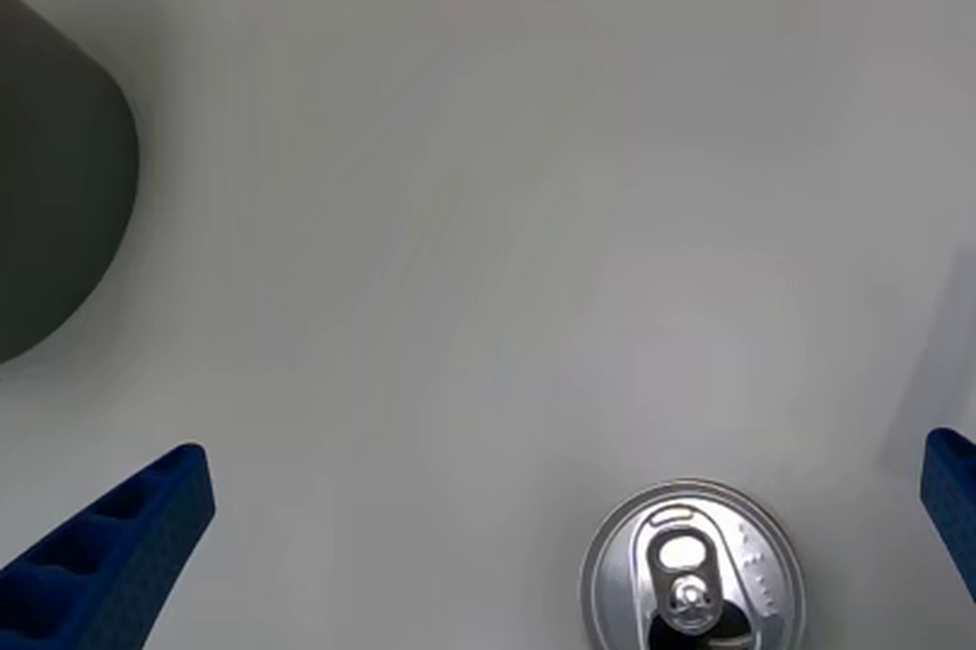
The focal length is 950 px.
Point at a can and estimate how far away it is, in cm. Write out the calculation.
Position in the image: (689, 598)
Endpoints: (583, 600), (803, 600)
Size in the image = 803 - 583 = 220 px
Physical size: about 5.0 cm
Depth = focal length * physical size / size in the image = 950 * 5.0 / 220 = 21.6 cm
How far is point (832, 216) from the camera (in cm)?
34.4
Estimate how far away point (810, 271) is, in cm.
34.0
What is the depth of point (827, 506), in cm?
31.6
